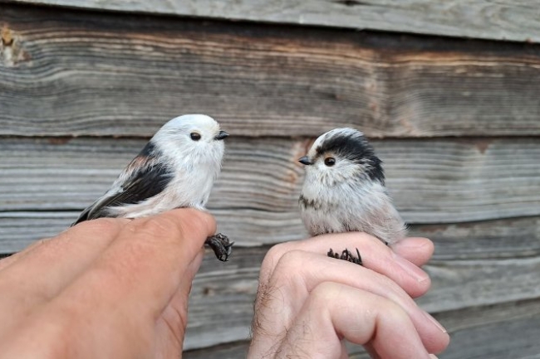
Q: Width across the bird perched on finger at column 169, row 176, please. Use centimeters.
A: Approximately 4.6 centimeters.
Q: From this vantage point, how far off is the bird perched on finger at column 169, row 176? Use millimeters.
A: Approximately 241 millimeters.
